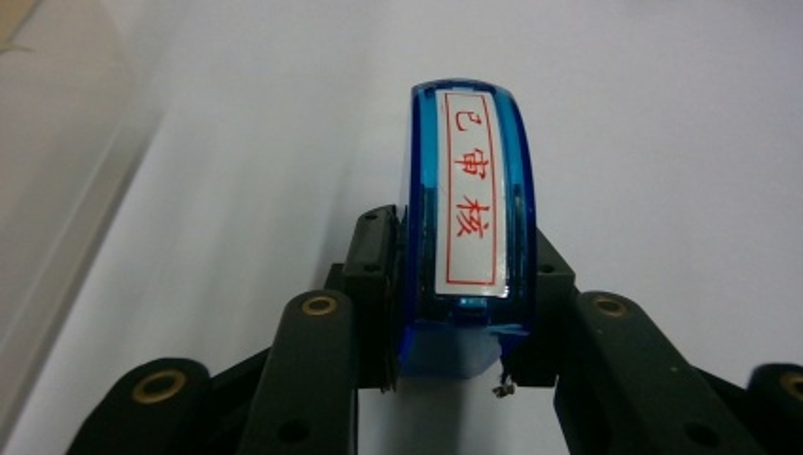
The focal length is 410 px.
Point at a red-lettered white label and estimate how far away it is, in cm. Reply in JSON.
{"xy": [472, 253], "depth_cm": 7.0}
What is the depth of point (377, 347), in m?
0.080
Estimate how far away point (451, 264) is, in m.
0.069
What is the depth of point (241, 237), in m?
0.120
